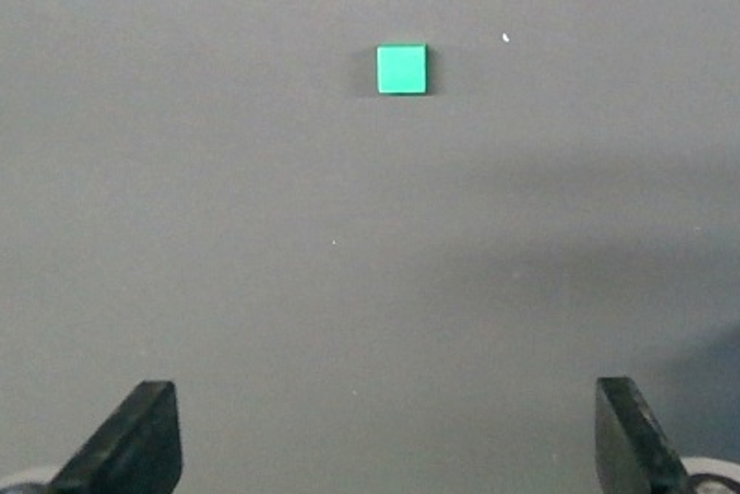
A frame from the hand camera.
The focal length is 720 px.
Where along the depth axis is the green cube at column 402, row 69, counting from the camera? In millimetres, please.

551

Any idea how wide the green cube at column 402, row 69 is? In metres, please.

0.040

